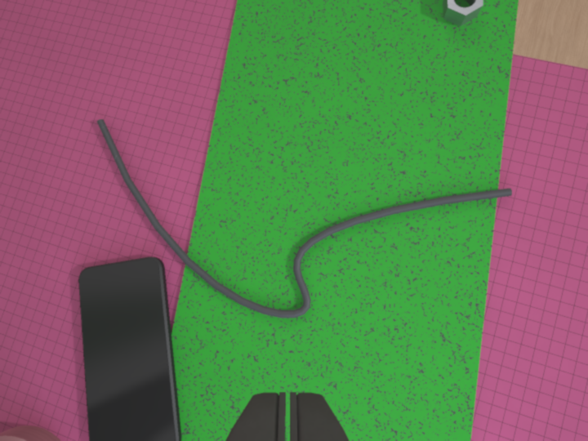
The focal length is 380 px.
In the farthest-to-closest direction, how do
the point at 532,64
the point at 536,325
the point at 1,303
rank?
the point at 1,303, the point at 532,64, the point at 536,325

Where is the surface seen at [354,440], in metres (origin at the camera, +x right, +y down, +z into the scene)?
(0.043, 0.157, 0.272)

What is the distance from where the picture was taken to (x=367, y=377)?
0.28 metres

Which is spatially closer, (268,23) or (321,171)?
(321,171)

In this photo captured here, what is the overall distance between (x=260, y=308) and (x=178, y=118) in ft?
0.57

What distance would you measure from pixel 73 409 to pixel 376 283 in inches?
10.18

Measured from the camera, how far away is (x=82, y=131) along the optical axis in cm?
33.5

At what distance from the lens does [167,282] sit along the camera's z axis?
0.31 meters

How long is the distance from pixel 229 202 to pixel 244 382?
0.453 feet

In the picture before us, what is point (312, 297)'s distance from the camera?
28.9cm

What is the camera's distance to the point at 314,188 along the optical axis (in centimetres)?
30.0

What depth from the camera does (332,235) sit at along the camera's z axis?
29.3 centimetres

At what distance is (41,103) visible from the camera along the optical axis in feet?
1.13

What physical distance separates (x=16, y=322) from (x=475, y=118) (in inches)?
15.97

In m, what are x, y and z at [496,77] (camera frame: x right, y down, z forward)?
(0.156, -0.110, 0.294)

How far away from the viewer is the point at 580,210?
27.6 cm

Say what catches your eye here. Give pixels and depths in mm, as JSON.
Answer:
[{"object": "nut", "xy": [461, 13], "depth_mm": 290}, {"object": "phone", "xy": [128, 352], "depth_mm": 292}]

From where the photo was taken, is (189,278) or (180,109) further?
(180,109)
